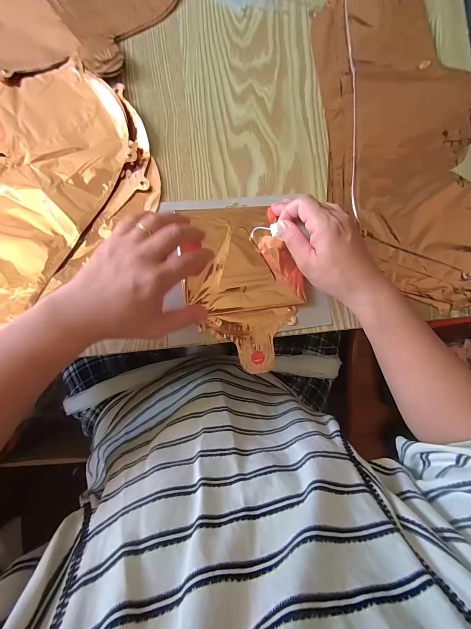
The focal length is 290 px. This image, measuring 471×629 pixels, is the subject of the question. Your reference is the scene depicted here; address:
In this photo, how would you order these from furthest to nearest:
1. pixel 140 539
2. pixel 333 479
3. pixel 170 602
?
pixel 333 479
pixel 140 539
pixel 170 602

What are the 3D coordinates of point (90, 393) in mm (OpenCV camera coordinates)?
(-240, 129, 487)

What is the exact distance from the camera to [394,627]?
0.534ft

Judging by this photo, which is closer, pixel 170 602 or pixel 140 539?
pixel 170 602

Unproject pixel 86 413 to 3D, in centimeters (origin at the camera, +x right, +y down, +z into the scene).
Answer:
(-24.7, 16.4, 49.0)

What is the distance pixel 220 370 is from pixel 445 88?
49.7 centimetres

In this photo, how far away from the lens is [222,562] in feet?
0.597

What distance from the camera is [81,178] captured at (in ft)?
1.043

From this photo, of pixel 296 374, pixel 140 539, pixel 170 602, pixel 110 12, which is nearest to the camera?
pixel 170 602

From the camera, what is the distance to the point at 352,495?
234 mm

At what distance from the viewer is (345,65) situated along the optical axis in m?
0.361

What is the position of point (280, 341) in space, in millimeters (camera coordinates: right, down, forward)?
(90, 53, 571)

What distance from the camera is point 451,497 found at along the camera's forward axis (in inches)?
9.59

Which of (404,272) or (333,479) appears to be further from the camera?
(404,272)

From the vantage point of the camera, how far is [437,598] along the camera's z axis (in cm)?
17.6

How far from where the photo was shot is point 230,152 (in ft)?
1.121

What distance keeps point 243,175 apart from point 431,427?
34.2 centimetres

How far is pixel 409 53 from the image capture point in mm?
368

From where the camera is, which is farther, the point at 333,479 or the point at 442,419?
the point at 442,419

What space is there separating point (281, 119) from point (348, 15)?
17.6cm

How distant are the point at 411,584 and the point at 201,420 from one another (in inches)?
8.10

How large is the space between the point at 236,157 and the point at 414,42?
30.1 cm

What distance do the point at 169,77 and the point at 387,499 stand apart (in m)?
0.496
